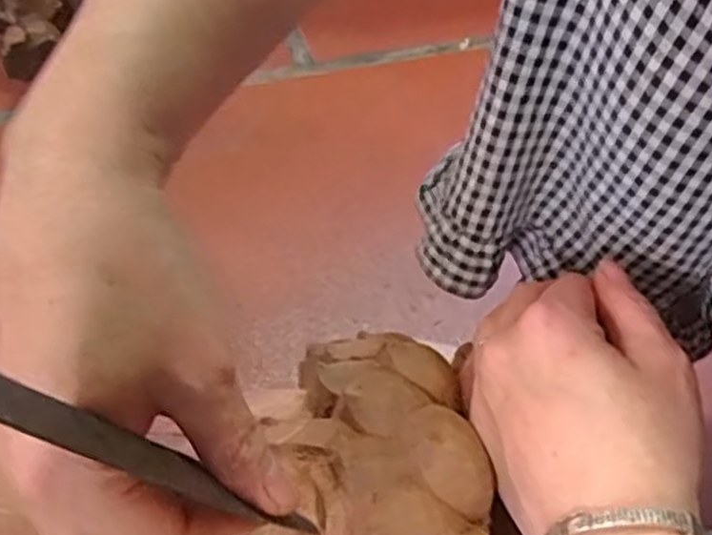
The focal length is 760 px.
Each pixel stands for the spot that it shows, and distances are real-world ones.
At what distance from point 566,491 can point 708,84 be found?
0.14 m

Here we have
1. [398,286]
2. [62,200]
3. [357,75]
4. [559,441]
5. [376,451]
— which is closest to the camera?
[62,200]

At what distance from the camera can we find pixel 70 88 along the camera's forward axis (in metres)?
0.21

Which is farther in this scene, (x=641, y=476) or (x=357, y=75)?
(x=357, y=75)

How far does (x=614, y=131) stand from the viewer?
293mm

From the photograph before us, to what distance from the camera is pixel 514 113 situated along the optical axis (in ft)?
1.03

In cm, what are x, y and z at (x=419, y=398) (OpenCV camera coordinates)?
(2.5, 5.0, 29.0)

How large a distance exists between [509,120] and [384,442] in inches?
5.59

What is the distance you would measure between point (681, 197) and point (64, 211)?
0.739ft

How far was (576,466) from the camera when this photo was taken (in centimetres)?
23.9

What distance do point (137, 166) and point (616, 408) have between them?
0.16 meters

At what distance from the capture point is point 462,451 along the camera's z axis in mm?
269

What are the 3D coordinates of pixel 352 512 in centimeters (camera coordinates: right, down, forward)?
(-0.1, 8.5, 26.0)

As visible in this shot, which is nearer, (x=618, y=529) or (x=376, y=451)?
(x=618, y=529)

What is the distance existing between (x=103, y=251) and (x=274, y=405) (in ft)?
0.45

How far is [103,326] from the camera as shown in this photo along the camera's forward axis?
0.19m

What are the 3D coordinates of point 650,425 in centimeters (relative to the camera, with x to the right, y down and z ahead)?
(9.4, 5.0, 23.8)

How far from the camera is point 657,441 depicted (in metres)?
0.24

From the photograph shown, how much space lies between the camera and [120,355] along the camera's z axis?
19.6cm

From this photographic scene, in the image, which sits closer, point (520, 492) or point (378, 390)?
point (520, 492)

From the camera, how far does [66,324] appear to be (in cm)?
19.1

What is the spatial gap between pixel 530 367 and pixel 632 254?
0.11m

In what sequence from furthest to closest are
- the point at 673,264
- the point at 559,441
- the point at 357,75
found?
the point at 357,75 → the point at 673,264 → the point at 559,441
